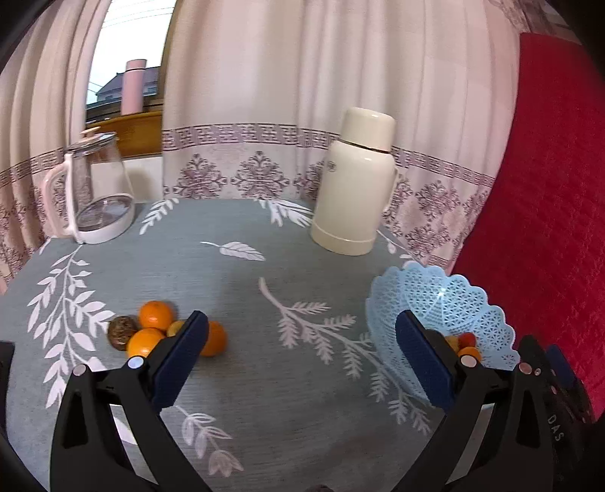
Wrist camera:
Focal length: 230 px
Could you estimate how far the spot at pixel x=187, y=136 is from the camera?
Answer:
about 44.5 cm
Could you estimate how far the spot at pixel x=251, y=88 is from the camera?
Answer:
about 43.8 cm
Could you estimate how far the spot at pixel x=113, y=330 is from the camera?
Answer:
about 17.3 cm
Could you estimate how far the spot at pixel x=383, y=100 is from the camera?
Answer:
about 51.9 cm
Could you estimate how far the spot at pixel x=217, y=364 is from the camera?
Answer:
about 19.7 cm
